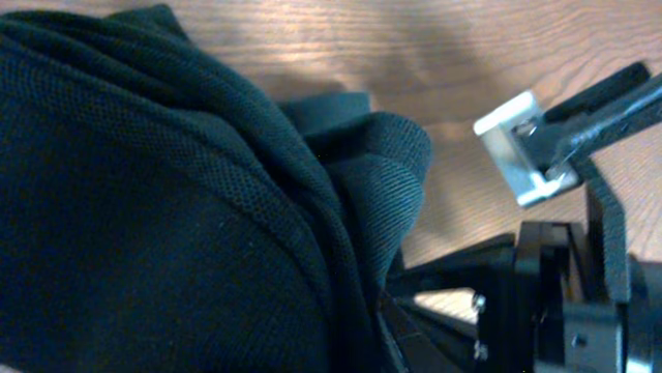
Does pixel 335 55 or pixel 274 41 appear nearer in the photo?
pixel 274 41

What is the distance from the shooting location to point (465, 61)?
0.29 metres

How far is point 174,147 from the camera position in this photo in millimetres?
106

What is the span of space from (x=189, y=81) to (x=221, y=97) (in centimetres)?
1.4

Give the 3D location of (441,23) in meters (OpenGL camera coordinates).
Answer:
(0.092, 0.141, -0.286)

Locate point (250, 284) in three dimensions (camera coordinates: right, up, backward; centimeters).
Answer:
(-2.5, -2.9, -10.0)

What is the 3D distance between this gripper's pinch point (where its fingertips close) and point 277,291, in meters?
0.02

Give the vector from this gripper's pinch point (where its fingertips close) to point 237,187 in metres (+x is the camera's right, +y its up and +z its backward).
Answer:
(-0.029, 0.034, -0.009)

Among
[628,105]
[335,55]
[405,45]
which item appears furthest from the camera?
[405,45]

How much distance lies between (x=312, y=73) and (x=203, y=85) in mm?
109

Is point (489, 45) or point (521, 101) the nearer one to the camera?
point (521, 101)

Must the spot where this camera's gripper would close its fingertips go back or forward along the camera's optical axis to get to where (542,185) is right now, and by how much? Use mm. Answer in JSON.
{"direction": "forward", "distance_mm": 27}

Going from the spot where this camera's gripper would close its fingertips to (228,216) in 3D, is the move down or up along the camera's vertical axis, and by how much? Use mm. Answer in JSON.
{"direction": "up", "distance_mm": 25}

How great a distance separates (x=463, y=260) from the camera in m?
0.15

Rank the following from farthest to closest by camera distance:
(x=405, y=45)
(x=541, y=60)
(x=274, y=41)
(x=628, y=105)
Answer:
(x=541, y=60) > (x=405, y=45) > (x=274, y=41) > (x=628, y=105)

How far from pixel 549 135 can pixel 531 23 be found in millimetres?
313

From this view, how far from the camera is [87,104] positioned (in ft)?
0.35

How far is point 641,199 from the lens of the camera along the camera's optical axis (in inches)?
16.00

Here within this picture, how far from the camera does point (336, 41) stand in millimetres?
233

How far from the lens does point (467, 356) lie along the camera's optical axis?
150mm

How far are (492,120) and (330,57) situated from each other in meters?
0.13

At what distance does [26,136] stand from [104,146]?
0.077 feet

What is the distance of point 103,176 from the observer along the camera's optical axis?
10.9 cm

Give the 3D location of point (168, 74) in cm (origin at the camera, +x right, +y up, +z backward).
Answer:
(-6.2, 4.2, -12.4)

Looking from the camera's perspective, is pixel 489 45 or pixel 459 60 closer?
pixel 459 60

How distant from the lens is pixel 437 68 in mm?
275

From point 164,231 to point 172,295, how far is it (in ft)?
0.07
